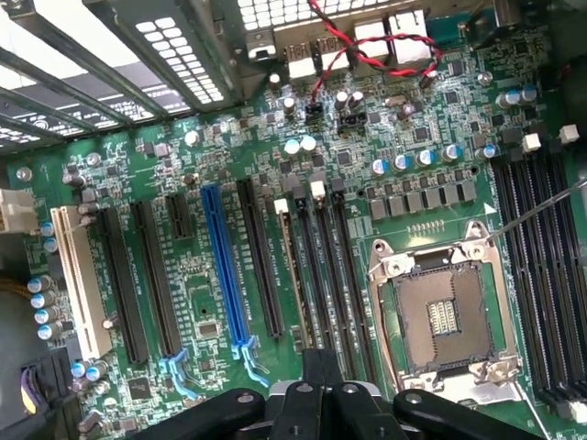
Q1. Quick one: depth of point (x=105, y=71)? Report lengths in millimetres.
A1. 140 millimeters.

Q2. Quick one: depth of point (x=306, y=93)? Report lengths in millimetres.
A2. 207 millimeters.

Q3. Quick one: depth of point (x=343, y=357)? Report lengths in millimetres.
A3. 210 millimeters.

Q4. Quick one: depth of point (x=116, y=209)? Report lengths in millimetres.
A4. 209 millimeters.

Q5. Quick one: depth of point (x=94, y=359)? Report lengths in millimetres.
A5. 211 millimeters.

